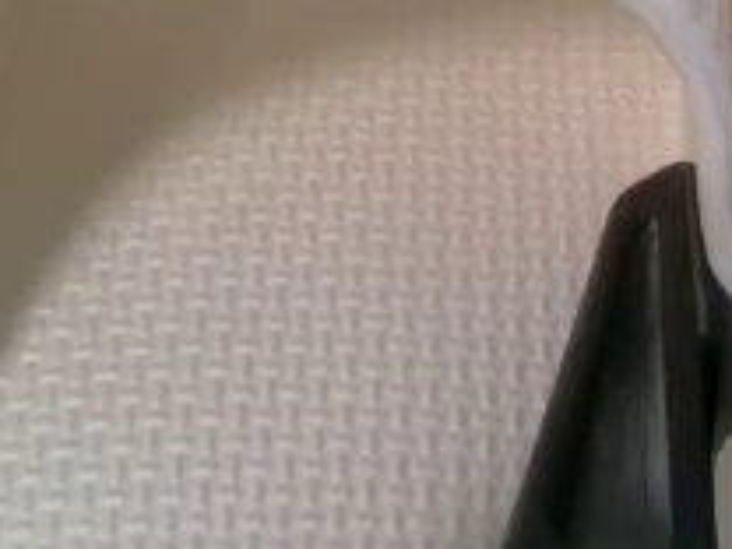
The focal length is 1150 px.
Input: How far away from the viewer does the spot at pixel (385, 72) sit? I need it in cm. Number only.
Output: 21.7
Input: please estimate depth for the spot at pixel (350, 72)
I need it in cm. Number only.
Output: 21.7
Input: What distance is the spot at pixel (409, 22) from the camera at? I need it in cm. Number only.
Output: 21.3
